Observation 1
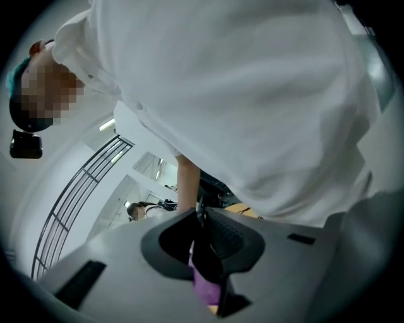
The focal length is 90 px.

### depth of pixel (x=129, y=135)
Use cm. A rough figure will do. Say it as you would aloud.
Two hundred sixty-seven centimetres.

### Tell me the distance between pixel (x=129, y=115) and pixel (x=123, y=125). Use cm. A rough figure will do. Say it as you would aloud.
Fifty-four centimetres.

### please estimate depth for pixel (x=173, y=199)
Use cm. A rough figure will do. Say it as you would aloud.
Two hundred fifty-one centimetres.

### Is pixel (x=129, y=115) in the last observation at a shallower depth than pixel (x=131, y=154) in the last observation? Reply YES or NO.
YES.

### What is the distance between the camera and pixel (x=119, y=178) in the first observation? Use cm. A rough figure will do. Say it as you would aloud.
Two hundred ten centimetres.

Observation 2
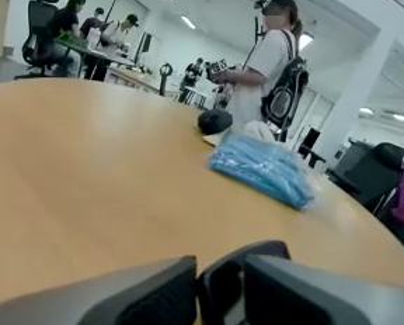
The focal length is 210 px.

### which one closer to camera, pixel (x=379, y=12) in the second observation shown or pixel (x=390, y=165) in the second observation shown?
Pixel (x=390, y=165) in the second observation shown.

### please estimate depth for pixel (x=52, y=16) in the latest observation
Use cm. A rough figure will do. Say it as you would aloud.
One hundred ninety-nine centimetres.

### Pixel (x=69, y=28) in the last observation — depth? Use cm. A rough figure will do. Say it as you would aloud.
Two hundred twenty-five centimetres.

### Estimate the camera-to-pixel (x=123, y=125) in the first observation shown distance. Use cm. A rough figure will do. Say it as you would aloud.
Two hundred forty-one centimetres.

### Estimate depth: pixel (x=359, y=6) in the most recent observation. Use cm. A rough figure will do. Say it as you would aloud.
One hundred seventy-five centimetres.

